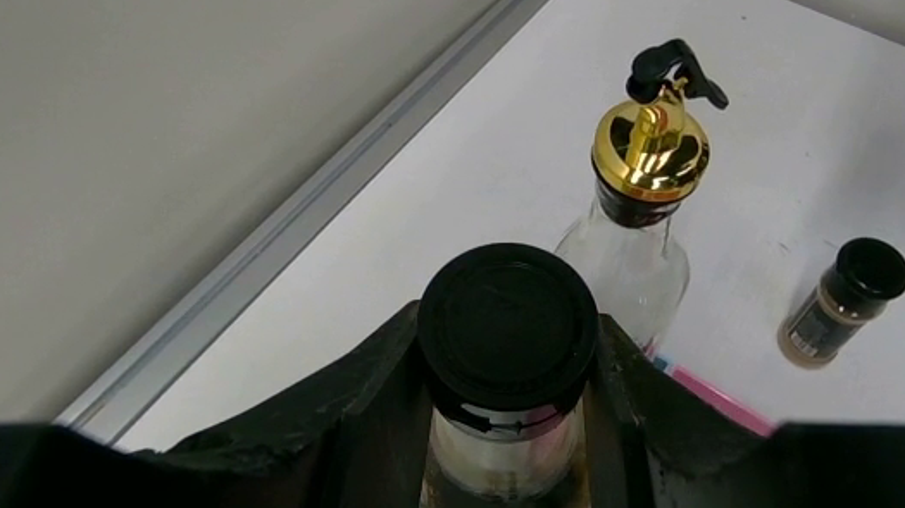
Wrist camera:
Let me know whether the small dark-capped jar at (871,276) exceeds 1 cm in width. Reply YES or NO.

YES

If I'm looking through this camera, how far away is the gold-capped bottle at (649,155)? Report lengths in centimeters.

19.7 cm

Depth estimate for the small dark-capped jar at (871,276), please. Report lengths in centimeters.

37.9 cm

